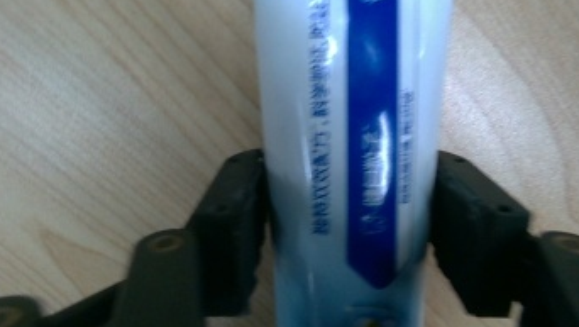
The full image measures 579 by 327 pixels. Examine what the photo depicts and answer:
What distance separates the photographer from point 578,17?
9.2cm

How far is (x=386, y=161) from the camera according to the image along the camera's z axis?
2.62 inches

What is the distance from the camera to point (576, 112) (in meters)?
0.10

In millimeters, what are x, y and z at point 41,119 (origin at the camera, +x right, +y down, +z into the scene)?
(-71, -13, 110)

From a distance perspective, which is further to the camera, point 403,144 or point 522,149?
point 522,149

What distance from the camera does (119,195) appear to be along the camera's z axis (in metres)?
0.11

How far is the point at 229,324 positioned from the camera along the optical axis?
0.398ft

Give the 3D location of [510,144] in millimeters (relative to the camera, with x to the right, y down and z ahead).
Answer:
(63, -5, 101)

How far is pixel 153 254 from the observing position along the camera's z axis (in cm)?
6.3

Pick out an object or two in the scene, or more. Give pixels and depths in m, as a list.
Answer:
- tube (351, 105): 0.064 m

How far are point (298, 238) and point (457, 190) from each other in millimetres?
33

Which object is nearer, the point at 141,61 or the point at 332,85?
the point at 332,85

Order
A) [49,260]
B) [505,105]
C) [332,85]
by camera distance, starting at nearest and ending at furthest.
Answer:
1. [332,85]
2. [505,105]
3. [49,260]

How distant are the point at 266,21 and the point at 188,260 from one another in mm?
44

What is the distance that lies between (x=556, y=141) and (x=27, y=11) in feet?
0.50

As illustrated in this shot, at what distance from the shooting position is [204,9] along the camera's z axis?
9.9 centimetres

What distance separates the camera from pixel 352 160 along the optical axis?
66 mm

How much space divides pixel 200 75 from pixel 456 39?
71 millimetres
